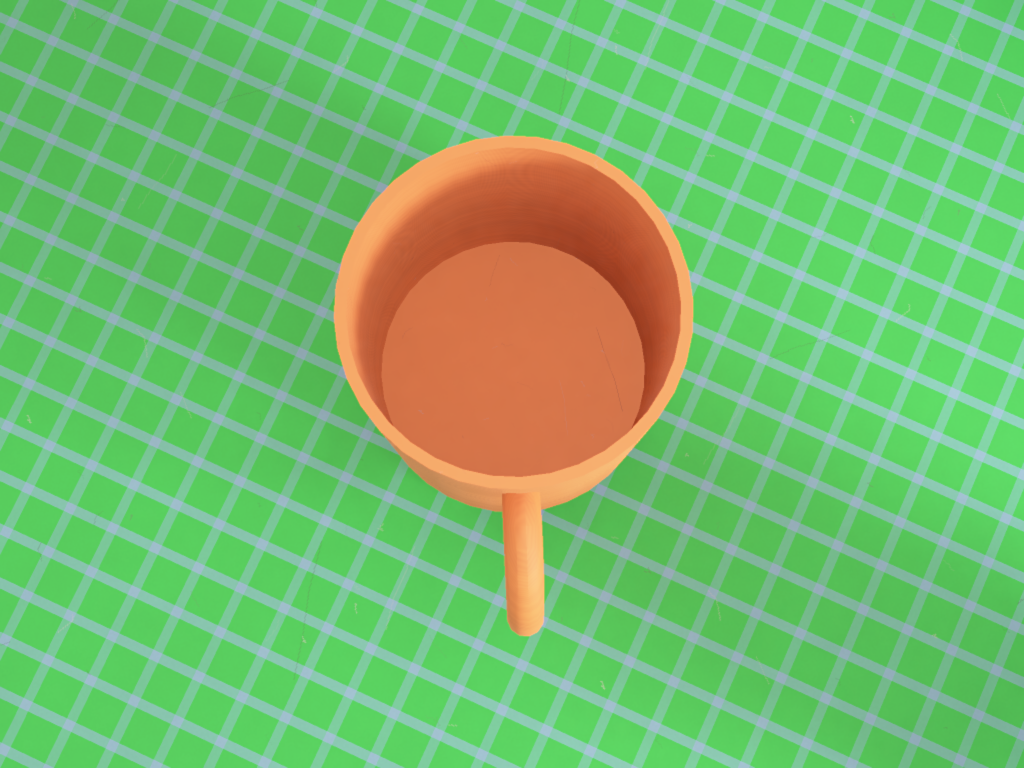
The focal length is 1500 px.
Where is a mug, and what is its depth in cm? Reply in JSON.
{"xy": [514, 330], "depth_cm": 47.4}
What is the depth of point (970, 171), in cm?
48.6
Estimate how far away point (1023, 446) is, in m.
0.473
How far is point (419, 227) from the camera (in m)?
0.420
